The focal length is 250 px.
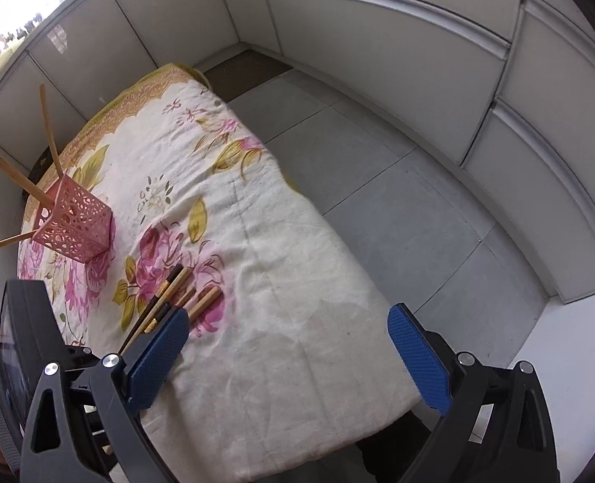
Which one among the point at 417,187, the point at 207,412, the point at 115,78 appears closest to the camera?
the point at 207,412

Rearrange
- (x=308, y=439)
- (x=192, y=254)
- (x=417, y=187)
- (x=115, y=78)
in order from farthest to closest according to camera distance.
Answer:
(x=115, y=78), (x=417, y=187), (x=192, y=254), (x=308, y=439)

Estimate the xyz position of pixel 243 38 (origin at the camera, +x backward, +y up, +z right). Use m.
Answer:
(-0.856, 0.959, -0.242)

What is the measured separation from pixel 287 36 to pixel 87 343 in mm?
954

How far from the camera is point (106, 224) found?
0.26m

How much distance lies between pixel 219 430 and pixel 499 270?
623 mm

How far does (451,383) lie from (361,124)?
0.73 metres

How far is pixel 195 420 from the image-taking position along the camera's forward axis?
165mm

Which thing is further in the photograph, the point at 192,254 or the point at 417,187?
the point at 417,187

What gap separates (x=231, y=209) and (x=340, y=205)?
0.38m

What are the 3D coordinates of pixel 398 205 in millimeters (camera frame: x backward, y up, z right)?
(-548, 85, 239)

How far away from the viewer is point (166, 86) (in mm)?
379

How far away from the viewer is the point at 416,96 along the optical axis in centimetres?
43.2

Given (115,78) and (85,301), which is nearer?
(85,301)

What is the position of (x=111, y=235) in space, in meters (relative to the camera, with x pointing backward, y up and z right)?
(-0.264, 0.007, -0.248)

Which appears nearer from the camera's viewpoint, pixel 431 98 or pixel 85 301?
pixel 85 301

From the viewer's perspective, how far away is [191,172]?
269mm

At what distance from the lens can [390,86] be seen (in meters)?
0.48

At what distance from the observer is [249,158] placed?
25.7 cm

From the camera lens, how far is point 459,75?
296 mm

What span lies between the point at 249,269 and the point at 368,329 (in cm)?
10.9

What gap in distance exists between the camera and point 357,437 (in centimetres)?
14.2

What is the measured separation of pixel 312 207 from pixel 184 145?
204mm
